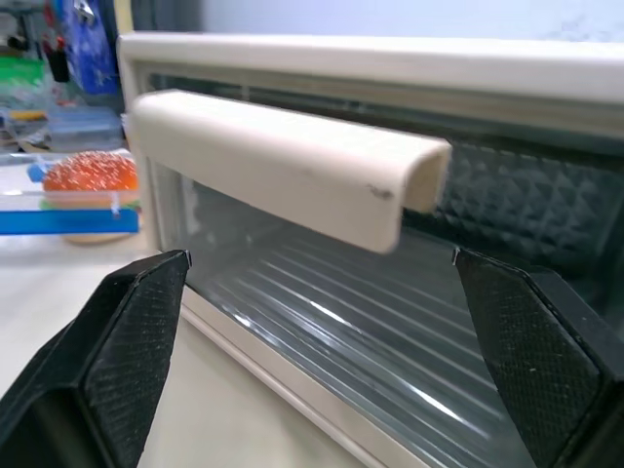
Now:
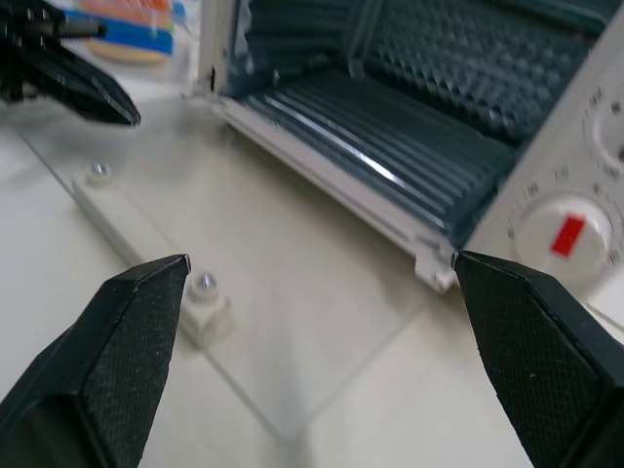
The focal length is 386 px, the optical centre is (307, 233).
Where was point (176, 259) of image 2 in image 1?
on the gripper
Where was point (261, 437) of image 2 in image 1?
out of view
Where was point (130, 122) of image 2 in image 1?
hidden
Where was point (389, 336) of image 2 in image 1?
out of view
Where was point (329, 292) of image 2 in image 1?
out of view
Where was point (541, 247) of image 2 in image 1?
out of view
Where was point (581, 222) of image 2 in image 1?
out of view
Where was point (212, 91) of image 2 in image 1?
hidden
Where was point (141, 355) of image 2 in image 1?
on the gripper
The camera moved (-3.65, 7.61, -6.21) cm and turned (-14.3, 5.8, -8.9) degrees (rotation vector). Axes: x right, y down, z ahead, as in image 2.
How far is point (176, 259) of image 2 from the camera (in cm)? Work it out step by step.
Same point in image 1: it moves with the camera, so can't triangulate
Depth: about 9.8 cm
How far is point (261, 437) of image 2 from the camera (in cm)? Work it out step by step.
Same point in image 1: out of view, so can't triangulate
Depth: about 17.4 cm
